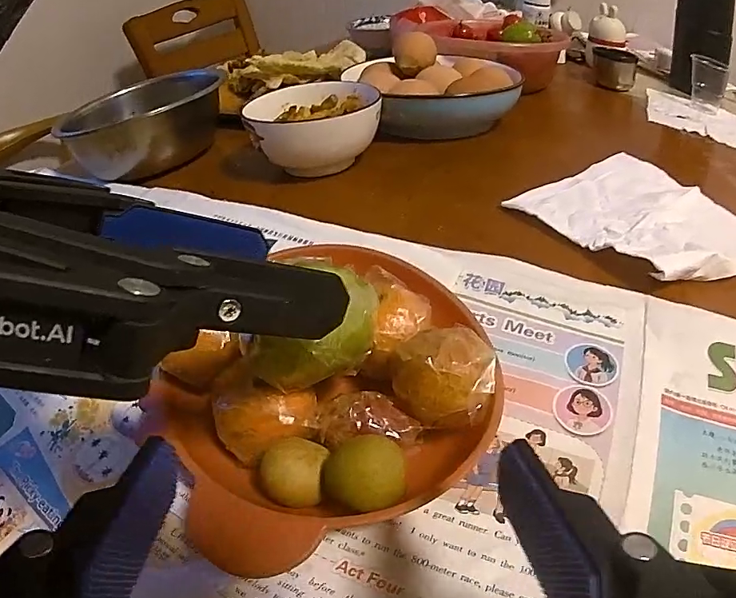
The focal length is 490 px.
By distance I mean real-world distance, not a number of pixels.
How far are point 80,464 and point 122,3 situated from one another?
1351mm

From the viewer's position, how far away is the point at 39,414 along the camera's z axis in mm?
208

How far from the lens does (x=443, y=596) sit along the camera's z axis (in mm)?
140

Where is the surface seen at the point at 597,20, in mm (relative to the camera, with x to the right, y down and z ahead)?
(370, -443, 627)

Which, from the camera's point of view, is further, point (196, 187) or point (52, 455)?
point (196, 187)

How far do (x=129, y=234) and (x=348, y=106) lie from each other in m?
0.31

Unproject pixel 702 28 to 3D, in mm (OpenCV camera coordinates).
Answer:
(512, -411, 529)

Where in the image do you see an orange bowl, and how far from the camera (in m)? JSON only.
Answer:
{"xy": [258, 543], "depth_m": 0.134}

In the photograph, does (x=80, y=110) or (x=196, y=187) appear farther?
(x=80, y=110)

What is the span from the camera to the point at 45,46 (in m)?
0.89

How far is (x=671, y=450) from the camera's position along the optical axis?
0.571ft

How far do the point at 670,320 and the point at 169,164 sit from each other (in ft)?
1.39

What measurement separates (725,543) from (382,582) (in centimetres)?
13.7

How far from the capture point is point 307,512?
0.15 meters

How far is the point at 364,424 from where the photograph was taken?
0.17m

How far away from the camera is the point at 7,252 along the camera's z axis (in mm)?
67

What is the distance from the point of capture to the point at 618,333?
0.23m

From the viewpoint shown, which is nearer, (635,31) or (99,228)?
(99,228)

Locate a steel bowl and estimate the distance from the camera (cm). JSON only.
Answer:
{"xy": [143, 118], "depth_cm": 36.6}

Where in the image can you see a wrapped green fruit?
[332,341]
